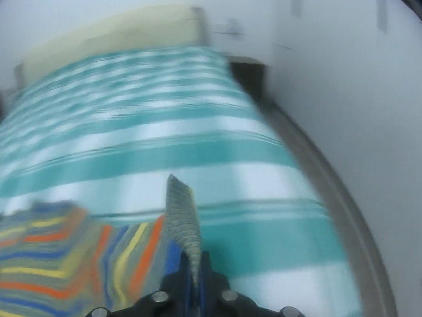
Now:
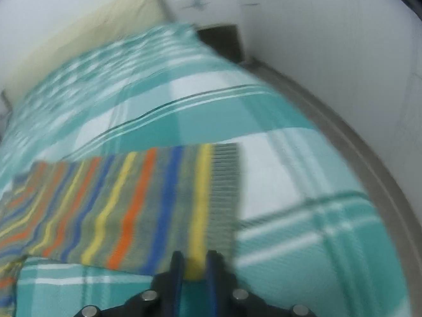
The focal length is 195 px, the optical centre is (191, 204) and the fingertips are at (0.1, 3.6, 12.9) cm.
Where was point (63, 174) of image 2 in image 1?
[110, 239]
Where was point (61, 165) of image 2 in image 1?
[107, 227]
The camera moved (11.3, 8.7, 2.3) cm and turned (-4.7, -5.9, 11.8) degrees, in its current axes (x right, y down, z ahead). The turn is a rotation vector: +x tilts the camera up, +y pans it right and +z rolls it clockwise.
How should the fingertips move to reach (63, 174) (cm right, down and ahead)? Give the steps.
Match in image 1: (110, 239)
Lens distortion: too large to triangulate
Depth by eye ≈ 22.6 cm
Right of the camera ≈ -17.9 cm
Down from the camera ≈ -4.2 cm
Offset = (right, down, depth) − fingertips = (-17.9, -4.2, 22.6) − (0.1, 3.6, 12.9) = (-18.0, -7.8, 9.7) cm
Is that point where the fingertips would close? no
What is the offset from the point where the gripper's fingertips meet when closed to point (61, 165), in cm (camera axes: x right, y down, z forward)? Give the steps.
Match in image 1: (107, 227)
Lens distortion: too large to triangulate
Depth by eye ≈ 23.8 cm
Right of the camera ≈ -19.4 cm
Down from the camera ≈ -5.9 cm
Offset = (right, down, depth) − fingertips = (-19.4, -5.9, 23.8) − (0.1, 3.6, 12.9) = (-19.5, -9.5, 10.9) cm
Is that point where the fingertips would close? no
